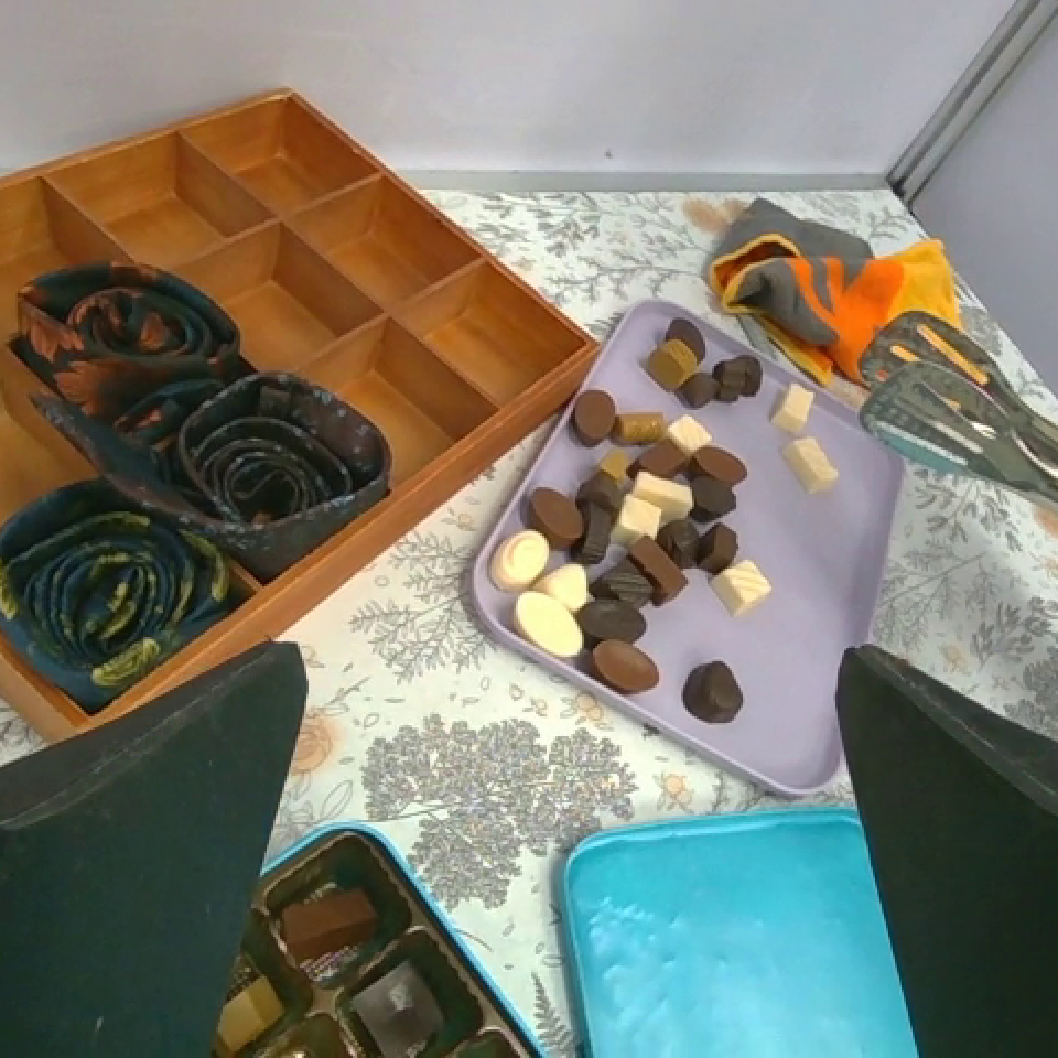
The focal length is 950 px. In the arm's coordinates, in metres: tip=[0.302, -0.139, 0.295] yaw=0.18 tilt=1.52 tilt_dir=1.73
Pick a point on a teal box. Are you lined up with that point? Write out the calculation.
Teal box: at (318, 922)
Spot straight below the gripper: (335, 983)
Offset right in the picture: about -0.008 m
Offset up in the picture: about 0.024 m
Picture right, in the arm's axes = (cos(yaw), sin(yaw)) = (cos(0.18), sin(0.18)) = (0.984, 0.179)
Picture up, in the arm's axes = (-sin(yaw), cos(yaw)) = (-0.179, 0.984)
Move = offset right * picture right + offset up * picture up = -0.008 * (0.984, 0.179) + 0.024 * (-0.179, 0.984) = (-0.012, 0.022) m
New position = tip + move = (0.302, -0.139) + (-0.012, 0.022) = (0.290, -0.117) m
Distance to move = sqrt((-0.012)^2 + 0.022^2) = 0.025 m
Lined up (within 0.02 m)? 0.025 >= 0.02, so no
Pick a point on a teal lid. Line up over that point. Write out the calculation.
Teal lid: at (737, 937)
Spot straight below the gripper: (335, 983)
Offset right in the picture: about 0.183 m
Offset up in the picture: about 0.041 m
Picture right, in the arm's axes = (cos(yaw), sin(yaw)) = (cos(0.18), sin(0.18)) = (0.984, 0.179)
Picture up, in the arm's axes = (-sin(yaw), cos(yaw)) = (-0.179, 0.984)
Move = offset right * picture right + offset up * picture up = 0.183 * (0.984, 0.179) + 0.041 * (-0.179, 0.984) = (0.173, 0.073) m
New position = tip + move = (0.302, -0.139) + (0.173, 0.073) = (0.475, -0.066) m
Distance to move = sqrt(0.173^2 + 0.073^2) = 0.188 m
Already lined up (within 0.02 m)? 0.188 >= 0.02, so no
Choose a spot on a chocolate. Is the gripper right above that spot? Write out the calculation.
Chocolate: at (627, 530)
Spot straight below the gripper: (335, 983)
Offset right in the picture: about 0.125 m
Offset up in the picture: about 0.248 m
Picture right, in the arm's axes = (cos(yaw), sin(yaw)) = (cos(0.18), sin(0.18)) = (0.984, 0.179)
Picture up, in the arm's axes = (-sin(yaw), cos(yaw)) = (-0.179, 0.984)
Move = offset right * picture right + offset up * picture up = 0.125 * (0.984, 0.179) + 0.248 * (-0.179, 0.984) = (0.079, 0.266) m
New position = tip + move = (0.302, -0.139) + (0.079, 0.266) = (0.381, 0.127) m
Distance to move = sqrt(0.079^2 + 0.266^2) = 0.277 m
Lined up (within 0.02 m)? 0.277 >= 0.02, so no
